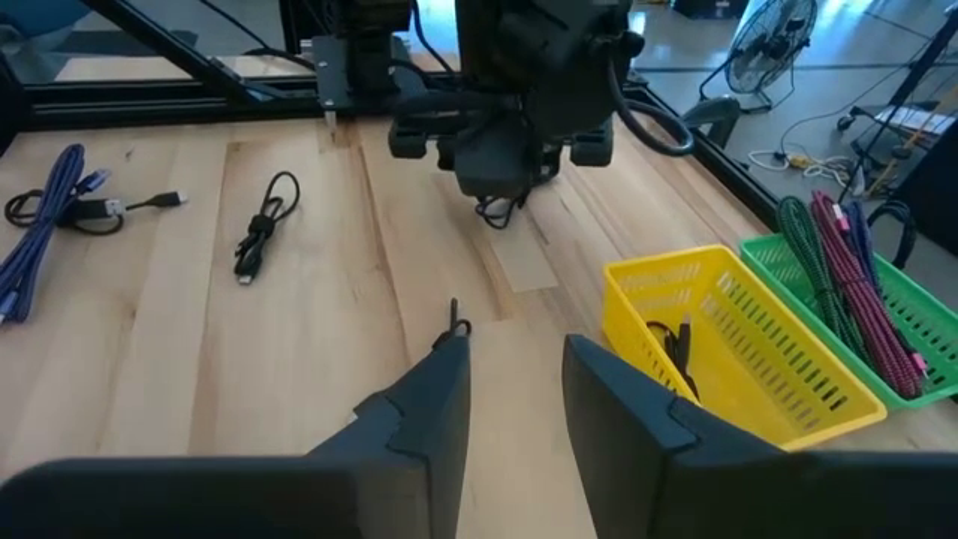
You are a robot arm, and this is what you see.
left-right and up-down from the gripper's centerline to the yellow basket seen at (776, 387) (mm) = right by 200, down by 138
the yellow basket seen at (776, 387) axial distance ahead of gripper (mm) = 192
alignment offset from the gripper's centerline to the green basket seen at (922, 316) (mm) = right by 323, down by 101
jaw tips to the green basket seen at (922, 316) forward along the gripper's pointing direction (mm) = 229
